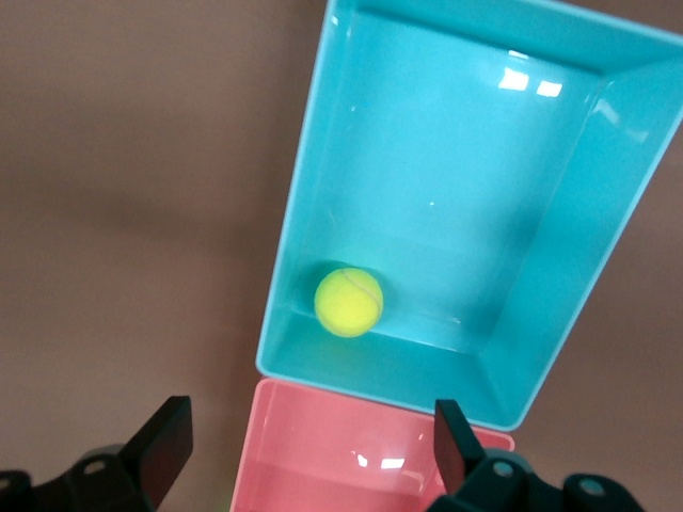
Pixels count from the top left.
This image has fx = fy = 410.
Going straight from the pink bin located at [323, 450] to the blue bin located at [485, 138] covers 0.41 meters.
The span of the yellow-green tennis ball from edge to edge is 0.06 meters.
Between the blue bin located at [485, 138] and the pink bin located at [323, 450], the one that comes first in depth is the blue bin.
